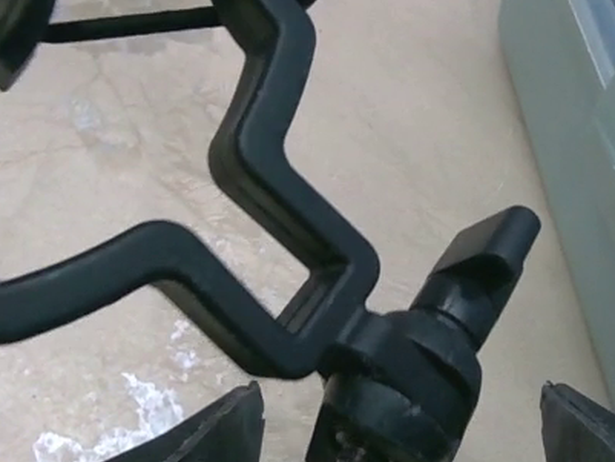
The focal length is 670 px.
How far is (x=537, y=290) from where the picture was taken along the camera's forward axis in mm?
299

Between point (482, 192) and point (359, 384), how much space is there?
10.29 inches

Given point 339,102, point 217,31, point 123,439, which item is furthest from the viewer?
point 217,31

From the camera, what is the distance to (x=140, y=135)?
0.348 metres

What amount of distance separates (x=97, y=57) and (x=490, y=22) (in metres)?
0.223

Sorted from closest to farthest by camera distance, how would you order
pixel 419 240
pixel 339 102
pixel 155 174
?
pixel 419 240 < pixel 155 174 < pixel 339 102

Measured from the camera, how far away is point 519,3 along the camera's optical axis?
0.325m

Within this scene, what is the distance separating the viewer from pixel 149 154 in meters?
0.343

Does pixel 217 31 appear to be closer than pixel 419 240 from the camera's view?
No

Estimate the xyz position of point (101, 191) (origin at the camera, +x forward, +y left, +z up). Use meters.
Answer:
(0.332, 0.095, 0.019)

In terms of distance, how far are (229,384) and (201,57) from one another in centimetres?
18.4

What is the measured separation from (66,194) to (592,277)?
0.794 ft

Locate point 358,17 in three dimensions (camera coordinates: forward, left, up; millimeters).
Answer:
(391, -30, 125)

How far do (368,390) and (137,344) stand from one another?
0.744ft

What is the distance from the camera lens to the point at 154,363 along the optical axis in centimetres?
28.8

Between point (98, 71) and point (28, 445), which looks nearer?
point (28, 445)

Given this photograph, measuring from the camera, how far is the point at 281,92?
78mm

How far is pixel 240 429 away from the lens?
4.95 inches

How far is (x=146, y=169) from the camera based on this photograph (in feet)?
1.108

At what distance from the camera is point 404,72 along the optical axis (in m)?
0.369

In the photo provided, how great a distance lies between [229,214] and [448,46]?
16.3 centimetres

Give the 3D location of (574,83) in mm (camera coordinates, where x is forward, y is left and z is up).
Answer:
(255, -107, 59)

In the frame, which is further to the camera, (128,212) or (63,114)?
(63,114)
